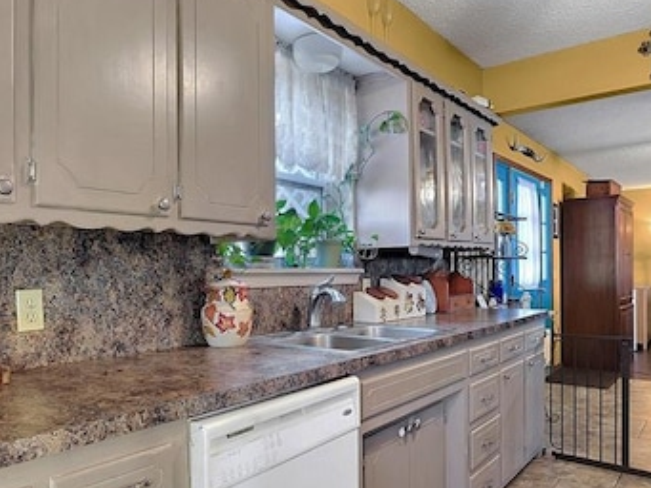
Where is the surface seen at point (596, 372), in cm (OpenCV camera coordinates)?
(277, 133, 564)

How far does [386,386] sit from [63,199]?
113 centimetres

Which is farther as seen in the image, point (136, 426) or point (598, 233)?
point (598, 233)

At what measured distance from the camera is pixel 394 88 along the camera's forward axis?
2.78 m

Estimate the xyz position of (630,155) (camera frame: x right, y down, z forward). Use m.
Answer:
(3.58, -1.04, 6.57)

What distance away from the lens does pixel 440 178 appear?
119 inches

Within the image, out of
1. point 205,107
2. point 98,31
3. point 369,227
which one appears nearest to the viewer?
point 98,31

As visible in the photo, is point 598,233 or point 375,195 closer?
point 375,195

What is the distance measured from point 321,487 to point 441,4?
2.75 metres

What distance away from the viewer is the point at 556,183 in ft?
21.0

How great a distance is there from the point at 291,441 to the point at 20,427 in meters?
0.65

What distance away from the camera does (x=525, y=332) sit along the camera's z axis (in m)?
3.03

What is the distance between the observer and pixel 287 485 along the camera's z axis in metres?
1.32

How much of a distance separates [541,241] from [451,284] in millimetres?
2599

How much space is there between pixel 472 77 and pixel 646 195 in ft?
21.9

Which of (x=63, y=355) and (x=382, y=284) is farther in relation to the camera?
(x=382, y=284)

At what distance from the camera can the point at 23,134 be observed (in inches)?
45.9

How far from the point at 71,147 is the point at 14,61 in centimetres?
21

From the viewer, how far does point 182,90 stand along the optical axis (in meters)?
1.53

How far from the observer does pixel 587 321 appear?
5862 millimetres

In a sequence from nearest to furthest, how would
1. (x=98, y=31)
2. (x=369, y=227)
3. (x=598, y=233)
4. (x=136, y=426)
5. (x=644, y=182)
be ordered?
(x=136, y=426), (x=98, y=31), (x=369, y=227), (x=598, y=233), (x=644, y=182)

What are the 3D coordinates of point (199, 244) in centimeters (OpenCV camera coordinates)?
(-46, 1, 193)

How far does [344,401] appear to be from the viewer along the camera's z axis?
1526 millimetres
